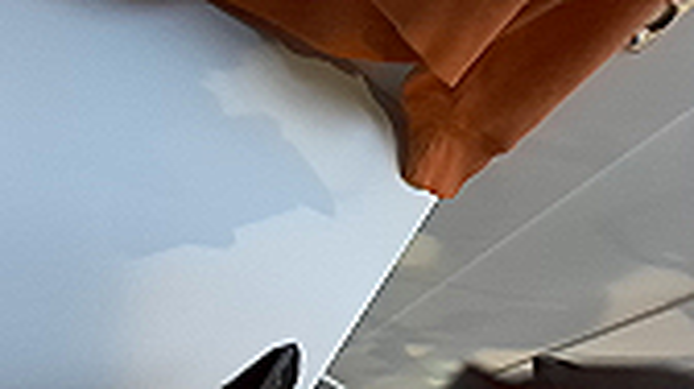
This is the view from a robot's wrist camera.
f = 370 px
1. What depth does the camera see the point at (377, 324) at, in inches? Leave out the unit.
24.5
